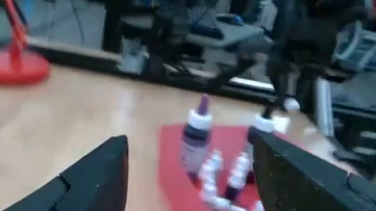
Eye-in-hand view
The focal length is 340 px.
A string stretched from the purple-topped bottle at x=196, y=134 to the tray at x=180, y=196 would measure 8 centimeters.
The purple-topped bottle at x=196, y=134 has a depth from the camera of 42 centimeters.
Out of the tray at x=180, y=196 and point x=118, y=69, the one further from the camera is point x=118, y=69.
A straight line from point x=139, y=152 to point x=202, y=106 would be 14 centimeters long.
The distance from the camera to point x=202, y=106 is 43 centimeters.
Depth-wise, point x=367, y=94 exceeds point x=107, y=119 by 274 centimeters.
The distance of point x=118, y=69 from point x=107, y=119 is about 22 centimeters.
